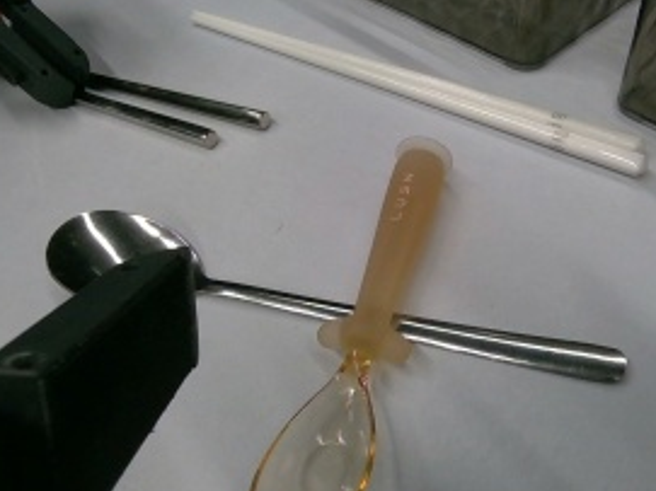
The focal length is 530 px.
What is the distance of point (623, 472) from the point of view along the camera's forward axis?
122 millimetres

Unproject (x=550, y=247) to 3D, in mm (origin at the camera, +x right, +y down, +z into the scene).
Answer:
(73, 1, 164)

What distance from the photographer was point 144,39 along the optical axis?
300 millimetres

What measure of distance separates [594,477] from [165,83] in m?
0.246

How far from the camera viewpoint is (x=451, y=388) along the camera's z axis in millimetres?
144

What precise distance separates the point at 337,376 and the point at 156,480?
55 mm

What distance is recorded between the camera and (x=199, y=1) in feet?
1.040

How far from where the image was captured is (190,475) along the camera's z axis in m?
0.146

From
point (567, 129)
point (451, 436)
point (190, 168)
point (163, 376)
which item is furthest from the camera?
point (190, 168)

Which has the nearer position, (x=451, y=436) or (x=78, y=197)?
(x=451, y=436)

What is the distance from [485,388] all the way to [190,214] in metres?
0.126

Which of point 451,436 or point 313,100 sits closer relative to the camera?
point 451,436

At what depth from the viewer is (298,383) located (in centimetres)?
15.5

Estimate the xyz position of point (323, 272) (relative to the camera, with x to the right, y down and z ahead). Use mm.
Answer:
(-1, 9, 178)

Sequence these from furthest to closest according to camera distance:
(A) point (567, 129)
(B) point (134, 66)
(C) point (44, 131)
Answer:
(B) point (134, 66) > (C) point (44, 131) > (A) point (567, 129)

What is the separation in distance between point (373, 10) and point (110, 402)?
256 millimetres

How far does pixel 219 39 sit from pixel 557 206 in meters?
0.202

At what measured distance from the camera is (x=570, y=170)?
18.3cm

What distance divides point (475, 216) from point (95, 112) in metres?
0.190

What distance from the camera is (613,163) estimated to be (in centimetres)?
17.7

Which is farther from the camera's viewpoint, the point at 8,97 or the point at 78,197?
the point at 8,97

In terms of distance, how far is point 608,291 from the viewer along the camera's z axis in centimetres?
15.1

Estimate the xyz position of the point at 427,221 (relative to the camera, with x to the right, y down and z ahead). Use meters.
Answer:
(0.034, -0.008, 0.176)
